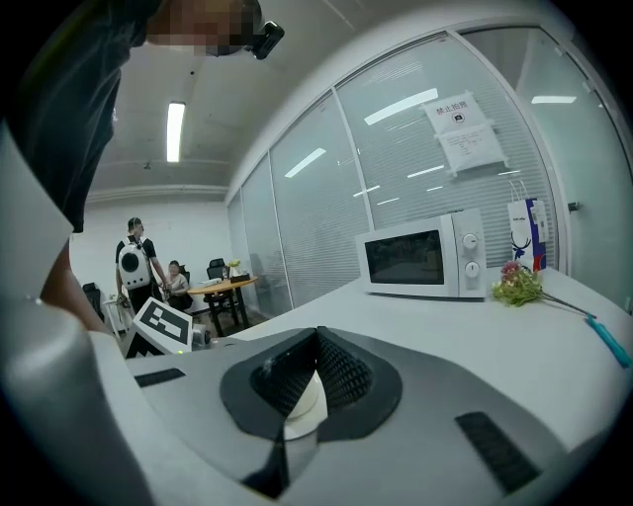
Can you tell how far pixel (x=205, y=164) is from the camera?
[A] 0.68 meters
[B] 5.02 meters
[C] 2.58 meters
[D] 1.33 meters
C
Depth estimate for pixel (x=222, y=218), please.
[A] 1.44 meters
[B] 0.68 meters
[C] 6.45 meters
[D] 3.05 meters
D
Please tell me the depth of pixel (x=204, y=321) as seen from the camera.
[A] 2.23 meters
[B] 9.55 meters
[C] 4.61 meters
A
Tell me the distance from the camera to pixel (x=283, y=204).
[A] 1.53 meters
[B] 1.00 meters
A
How far apart, point to point, are pixel (x=237, y=157) and pixel (x=222, y=218)?
[A] 7.87 meters
[B] 2.49 meters
[C] 1.40 meters
[D] 4.43 meters
C
distance camera pixel (x=349, y=212)
[A] 1.01 meters
[B] 0.69 meters
[C] 0.47 meters
A
